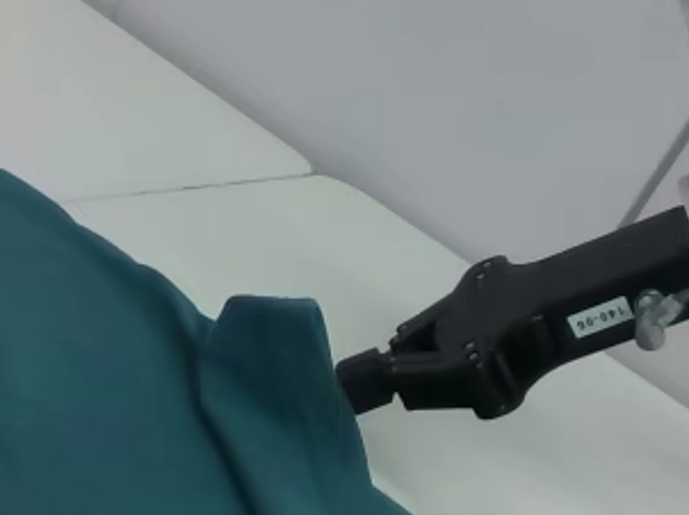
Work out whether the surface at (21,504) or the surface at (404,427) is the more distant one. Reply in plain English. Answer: Checking the surface at (21,504) against the surface at (404,427), the farther from the camera turns out to be the surface at (404,427).
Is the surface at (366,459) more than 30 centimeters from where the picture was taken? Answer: Yep.
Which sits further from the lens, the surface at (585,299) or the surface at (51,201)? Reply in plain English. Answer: Measured from the camera, the farther of the surface at (51,201) and the surface at (585,299) is the surface at (51,201).
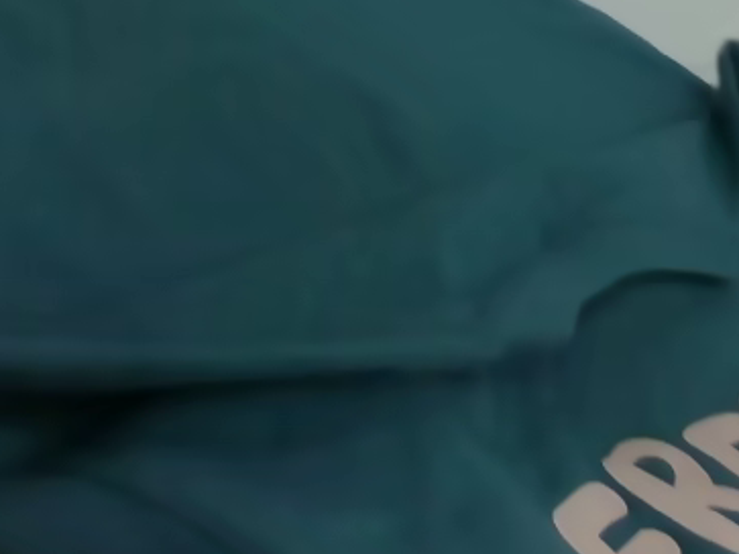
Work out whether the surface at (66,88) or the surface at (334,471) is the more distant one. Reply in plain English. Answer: Checking the surface at (66,88) against the surface at (334,471), the farther from the camera turns out to be the surface at (66,88).
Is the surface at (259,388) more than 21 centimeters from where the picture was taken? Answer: Yep.
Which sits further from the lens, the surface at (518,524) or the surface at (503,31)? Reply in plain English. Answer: Measured from the camera, the farther of the surface at (503,31) and the surface at (518,524) is the surface at (503,31).
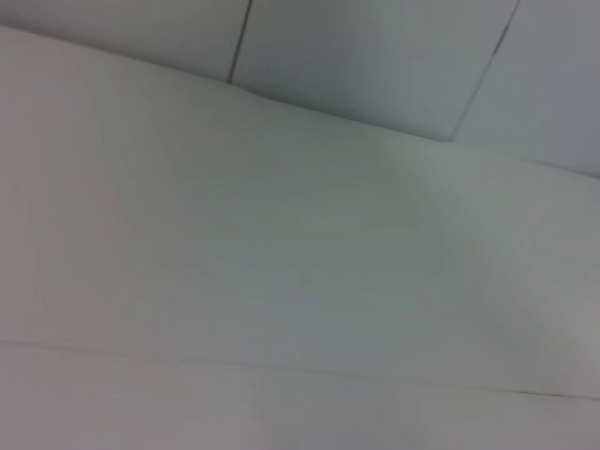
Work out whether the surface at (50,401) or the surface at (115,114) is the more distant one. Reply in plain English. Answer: Checking the surface at (50,401) against the surface at (115,114), the farther from the camera turns out to be the surface at (115,114).
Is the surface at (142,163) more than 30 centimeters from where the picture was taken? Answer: Yep.
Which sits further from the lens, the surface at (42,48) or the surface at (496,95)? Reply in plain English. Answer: Measured from the camera, the farther of the surface at (496,95) and the surface at (42,48) is the surface at (496,95).
